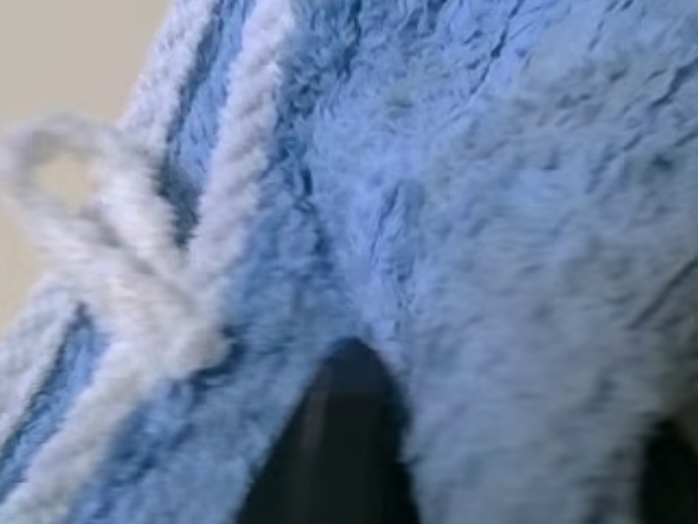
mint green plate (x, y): mint green plate not found
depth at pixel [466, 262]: 0.108 meters
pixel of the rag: [592, 114]
